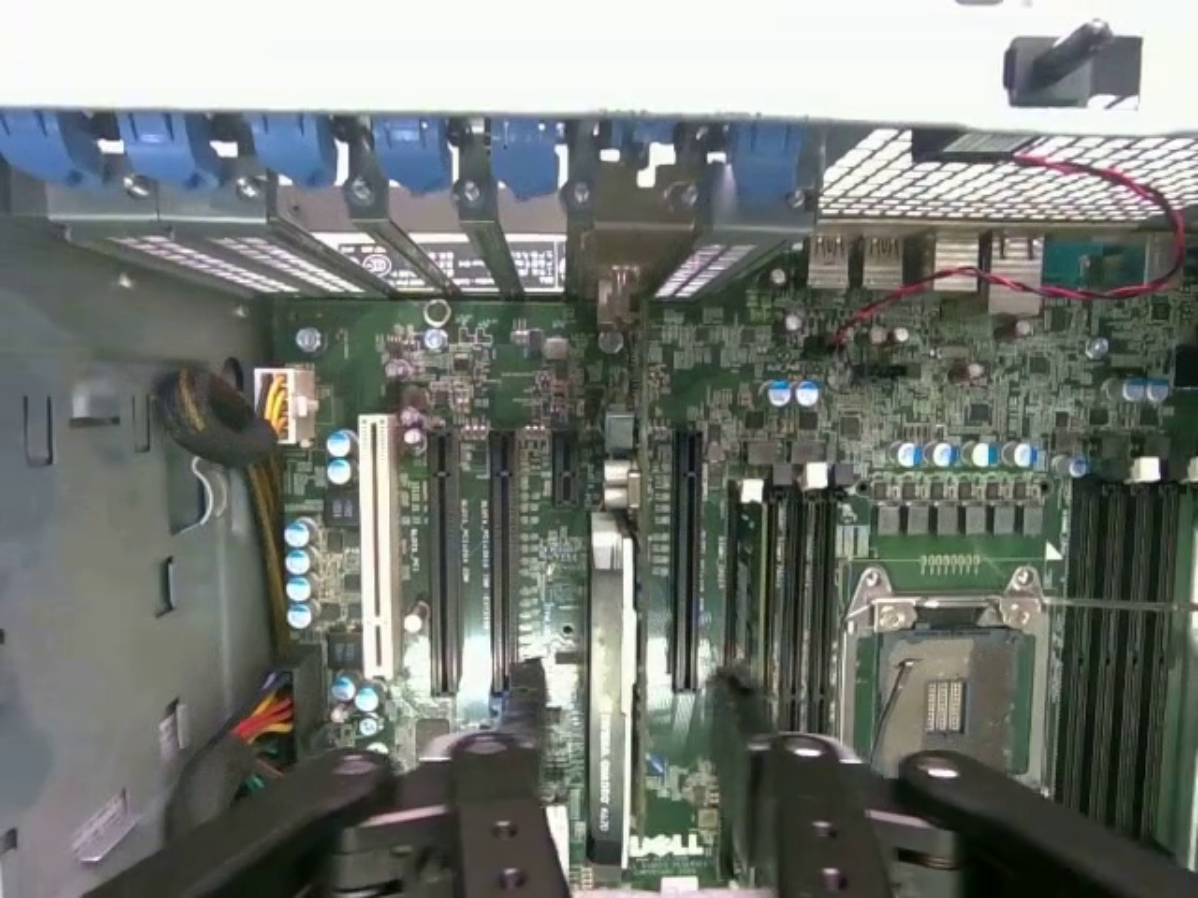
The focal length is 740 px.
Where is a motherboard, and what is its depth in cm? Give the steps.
Pixel: (558, 515)
Edge pixels: (290, 609), (1183, 533)
Size in the image = √((1183 - 290)² + (609 - 533)²) = 896 px
True size ≈ 31.1 cm
Distance from the camera = focal length × true size / size in the image = 740 × 31.1 / 896 = 25.7 cm
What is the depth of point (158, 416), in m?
0.18
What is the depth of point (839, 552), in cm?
25.6
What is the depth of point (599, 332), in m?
0.25
